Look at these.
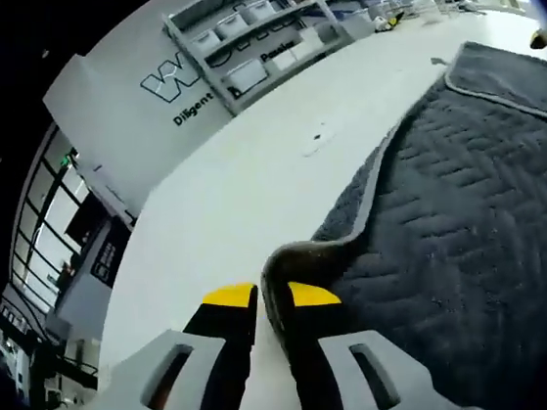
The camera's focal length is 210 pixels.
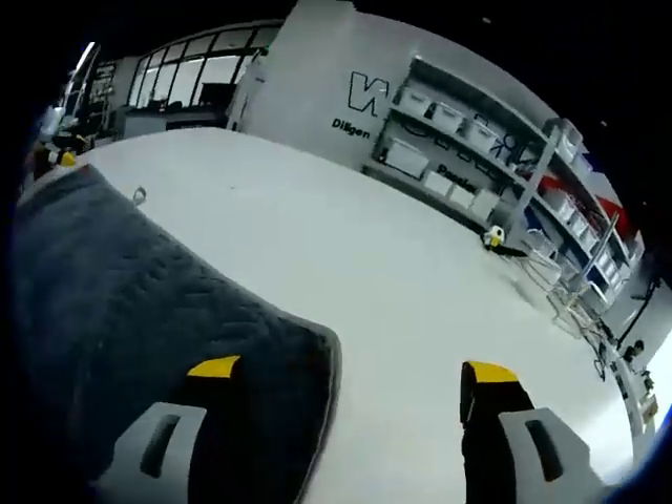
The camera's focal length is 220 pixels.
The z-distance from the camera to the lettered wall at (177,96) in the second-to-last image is 1.941m.
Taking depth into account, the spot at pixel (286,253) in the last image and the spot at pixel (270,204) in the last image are 0.132m apart.
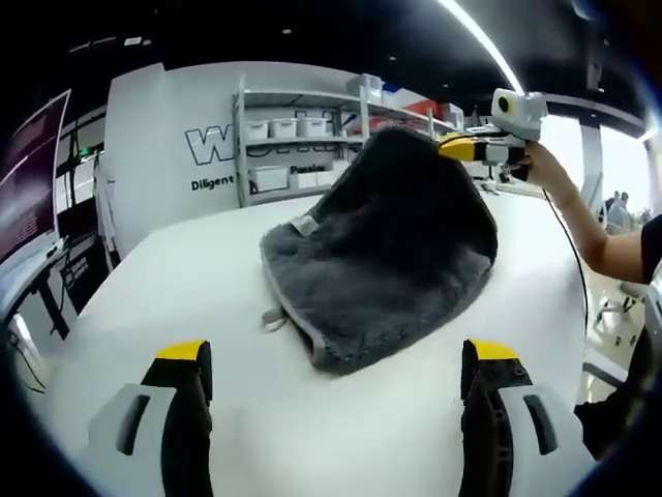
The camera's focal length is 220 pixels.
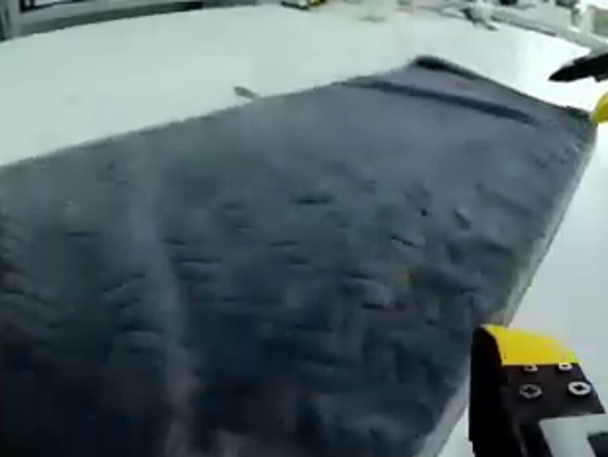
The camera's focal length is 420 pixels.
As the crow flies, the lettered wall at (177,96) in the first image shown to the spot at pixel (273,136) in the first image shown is 2.229m.
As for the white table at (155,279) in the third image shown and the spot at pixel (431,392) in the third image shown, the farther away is the white table at (155,279) in the third image shown.
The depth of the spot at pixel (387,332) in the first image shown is 0.073m.
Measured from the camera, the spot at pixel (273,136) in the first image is 0.344m away.
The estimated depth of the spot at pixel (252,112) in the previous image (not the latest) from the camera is 2.241m.
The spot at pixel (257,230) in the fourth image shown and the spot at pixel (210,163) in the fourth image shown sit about 0.091m from each other.
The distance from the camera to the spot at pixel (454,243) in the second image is 0.562m.
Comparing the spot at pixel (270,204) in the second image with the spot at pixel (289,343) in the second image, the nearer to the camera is the spot at pixel (289,343) in the second image.
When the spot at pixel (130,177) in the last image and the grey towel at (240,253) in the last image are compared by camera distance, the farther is the spot at pixel (130,177) in the last image.
